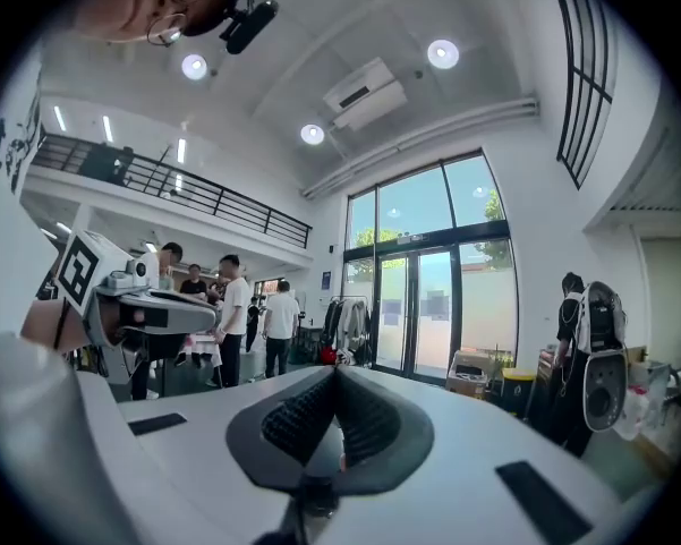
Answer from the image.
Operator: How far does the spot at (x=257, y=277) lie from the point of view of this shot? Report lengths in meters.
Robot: approximately 8.228 m
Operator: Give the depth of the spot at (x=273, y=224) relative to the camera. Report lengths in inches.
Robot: approximately 202.2 in
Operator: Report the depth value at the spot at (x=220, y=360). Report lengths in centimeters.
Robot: approximately 170.0 cm
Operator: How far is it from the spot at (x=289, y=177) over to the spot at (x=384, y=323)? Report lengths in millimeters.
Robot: approximately 5766 mm
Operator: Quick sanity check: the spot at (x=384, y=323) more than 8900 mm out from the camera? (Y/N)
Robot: N
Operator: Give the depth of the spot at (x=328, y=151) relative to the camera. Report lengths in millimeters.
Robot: approximately 4986 mm
